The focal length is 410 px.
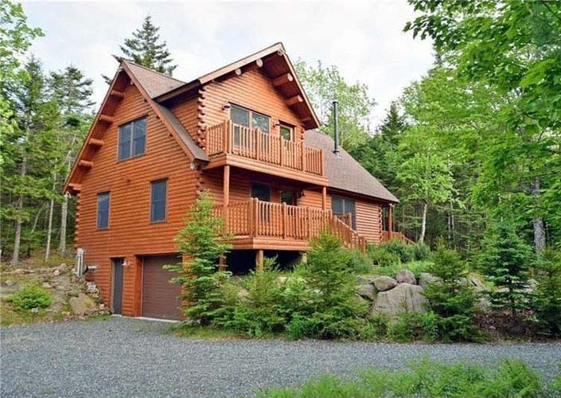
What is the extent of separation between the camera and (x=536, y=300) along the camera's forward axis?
882 centimetres

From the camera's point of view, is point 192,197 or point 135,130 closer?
point 192,197

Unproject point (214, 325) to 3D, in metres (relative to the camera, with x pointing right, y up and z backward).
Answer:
(-1.65, -3.15, -10.18)

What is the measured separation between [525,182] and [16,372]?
894cm

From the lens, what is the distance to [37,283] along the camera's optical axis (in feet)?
49.6

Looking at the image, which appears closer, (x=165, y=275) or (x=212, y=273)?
(x=212, y=273)

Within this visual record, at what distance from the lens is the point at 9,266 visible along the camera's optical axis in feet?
69.3

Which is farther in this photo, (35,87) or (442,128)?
(35,87)

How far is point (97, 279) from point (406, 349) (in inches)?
490

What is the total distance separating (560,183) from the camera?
179 inches

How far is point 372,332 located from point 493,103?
26.1ft

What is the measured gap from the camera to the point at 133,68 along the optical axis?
49.5 ft

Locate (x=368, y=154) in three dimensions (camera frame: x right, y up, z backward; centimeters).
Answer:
(632, 322, -2920)

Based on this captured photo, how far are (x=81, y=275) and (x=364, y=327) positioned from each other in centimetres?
1208

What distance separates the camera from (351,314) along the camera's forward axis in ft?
29.4

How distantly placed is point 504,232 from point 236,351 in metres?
6.33

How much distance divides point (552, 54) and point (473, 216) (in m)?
26.1

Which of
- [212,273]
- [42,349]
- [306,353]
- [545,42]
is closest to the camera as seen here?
[545,42]

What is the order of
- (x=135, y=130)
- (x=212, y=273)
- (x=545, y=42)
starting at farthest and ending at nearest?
(x=135, y=130), (x=212, y=273), (x=545, y=42)

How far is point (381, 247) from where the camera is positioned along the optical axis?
49.9 ft

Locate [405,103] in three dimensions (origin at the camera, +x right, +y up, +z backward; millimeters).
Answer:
(9410, 7222, -30734)

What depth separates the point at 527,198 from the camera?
500 cm

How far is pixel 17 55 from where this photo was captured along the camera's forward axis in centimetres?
1388
